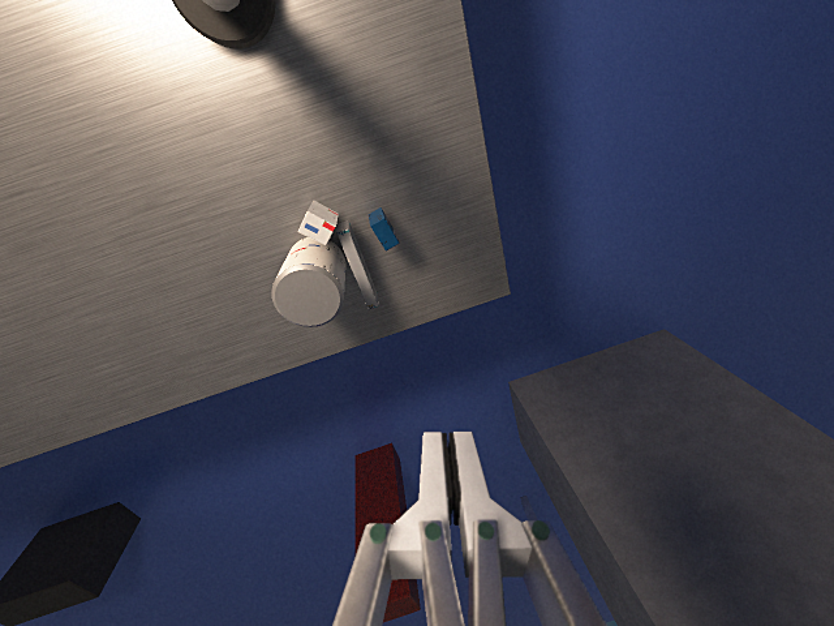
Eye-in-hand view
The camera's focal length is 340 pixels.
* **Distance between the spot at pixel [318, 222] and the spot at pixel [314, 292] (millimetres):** 78 mm
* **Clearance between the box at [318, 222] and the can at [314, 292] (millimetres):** 10 mm
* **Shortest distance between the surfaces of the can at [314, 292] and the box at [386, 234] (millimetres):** 55 mm
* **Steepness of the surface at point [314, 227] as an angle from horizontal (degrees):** 0°
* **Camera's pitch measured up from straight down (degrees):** 30°
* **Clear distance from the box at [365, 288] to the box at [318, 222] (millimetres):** 5 mm
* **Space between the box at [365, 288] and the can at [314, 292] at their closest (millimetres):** 8 mm
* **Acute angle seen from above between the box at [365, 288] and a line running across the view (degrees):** 74°
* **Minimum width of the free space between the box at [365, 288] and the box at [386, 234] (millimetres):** 26 mm
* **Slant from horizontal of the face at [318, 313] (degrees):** 0°
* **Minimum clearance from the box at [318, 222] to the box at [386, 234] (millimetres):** 37 mm
